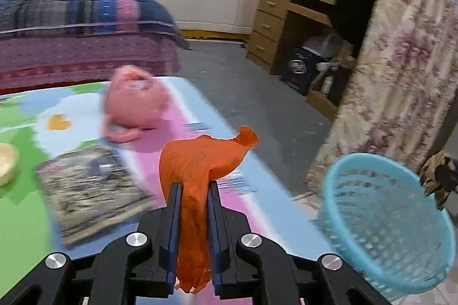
1. Is the magazine closest to the left or right edge of the photo?
left
2. Would swinging the camera right bring the pink purse closer to the middle of the image?
no
3. In a y-up frame laid over the photo, is the y component of the offset vector from the magazine toward the pink purse positive or negative?
positive
